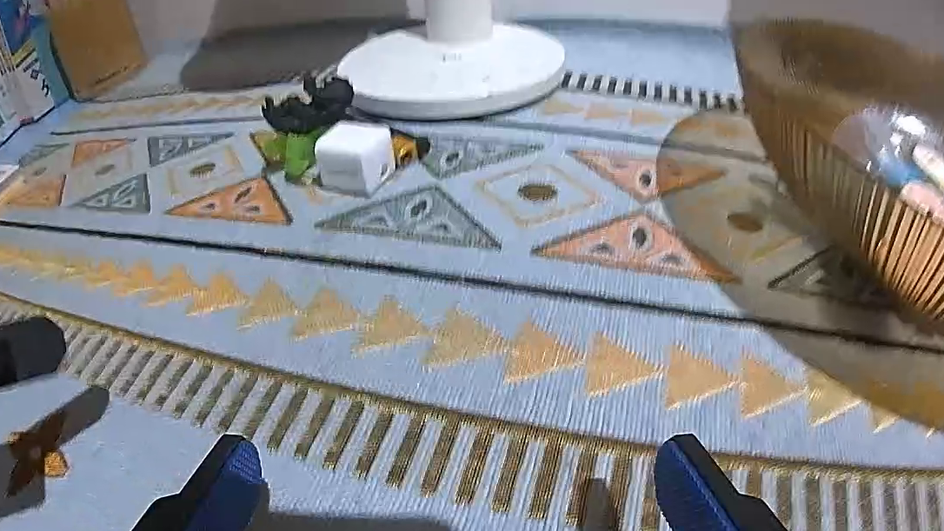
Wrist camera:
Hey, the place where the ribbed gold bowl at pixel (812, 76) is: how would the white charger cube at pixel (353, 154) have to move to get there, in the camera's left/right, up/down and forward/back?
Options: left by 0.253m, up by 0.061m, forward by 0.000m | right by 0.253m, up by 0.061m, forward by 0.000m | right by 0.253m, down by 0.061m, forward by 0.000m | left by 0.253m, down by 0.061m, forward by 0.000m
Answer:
right by 0.253m, up by 0.061m, forward by 0.000m
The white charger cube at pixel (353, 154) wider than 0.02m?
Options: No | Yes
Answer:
Yes
